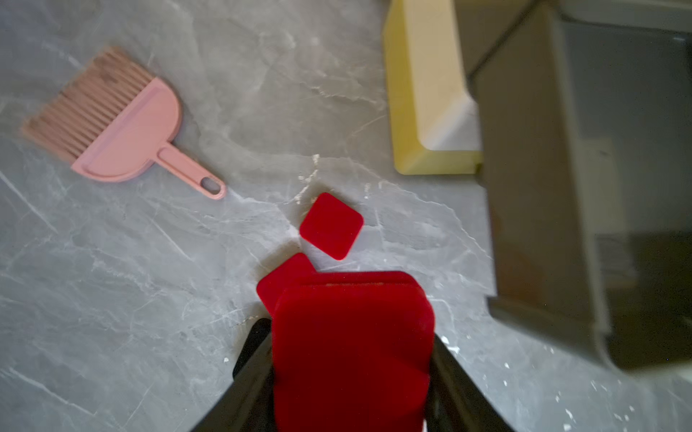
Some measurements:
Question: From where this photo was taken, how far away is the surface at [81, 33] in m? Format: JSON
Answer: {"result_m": 0.272}

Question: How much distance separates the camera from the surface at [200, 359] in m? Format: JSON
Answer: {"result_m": 0.238}

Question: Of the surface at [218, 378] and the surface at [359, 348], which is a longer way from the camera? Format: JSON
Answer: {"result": "surface at [218, 378]"}

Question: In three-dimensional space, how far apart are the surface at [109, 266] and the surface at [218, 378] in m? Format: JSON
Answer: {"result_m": 0.150}

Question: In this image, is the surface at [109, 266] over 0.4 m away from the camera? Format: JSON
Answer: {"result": false}

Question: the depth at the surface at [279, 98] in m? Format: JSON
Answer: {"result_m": 0.296}

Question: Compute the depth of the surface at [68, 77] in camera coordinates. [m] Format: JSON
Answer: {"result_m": 0.263}

